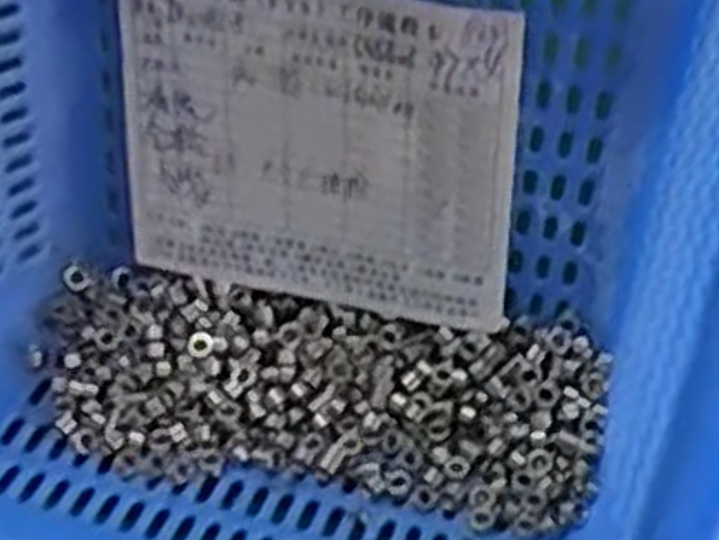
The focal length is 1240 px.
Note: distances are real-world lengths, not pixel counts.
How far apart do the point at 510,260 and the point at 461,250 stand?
0.015 m

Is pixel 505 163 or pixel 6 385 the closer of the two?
pixel 505 163

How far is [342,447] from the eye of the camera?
1.109 ft

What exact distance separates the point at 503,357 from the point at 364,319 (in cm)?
4.1

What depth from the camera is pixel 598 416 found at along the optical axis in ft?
1.072

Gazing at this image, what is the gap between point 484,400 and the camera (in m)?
0.339

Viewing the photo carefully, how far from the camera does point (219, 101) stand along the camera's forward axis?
0.337 metres

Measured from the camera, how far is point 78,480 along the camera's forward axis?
1.098ft

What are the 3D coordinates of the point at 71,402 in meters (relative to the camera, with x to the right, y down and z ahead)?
(-0.079, 0.037, 0.350)

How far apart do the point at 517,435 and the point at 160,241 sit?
0.118 metres

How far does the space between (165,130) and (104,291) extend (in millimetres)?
59

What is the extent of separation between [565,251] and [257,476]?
0.338 ft

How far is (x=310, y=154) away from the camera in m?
0.334

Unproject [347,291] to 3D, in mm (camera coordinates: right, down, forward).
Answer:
(-3, 6, 351)

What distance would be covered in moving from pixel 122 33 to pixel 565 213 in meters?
0.126

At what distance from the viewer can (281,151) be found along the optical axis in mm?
336

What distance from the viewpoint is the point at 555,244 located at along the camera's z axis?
332 mm

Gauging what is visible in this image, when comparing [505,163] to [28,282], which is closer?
[505,163]

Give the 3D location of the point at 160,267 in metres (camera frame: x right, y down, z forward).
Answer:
(-0.058, 0.000, 0.370)

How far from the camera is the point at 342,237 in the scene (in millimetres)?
343
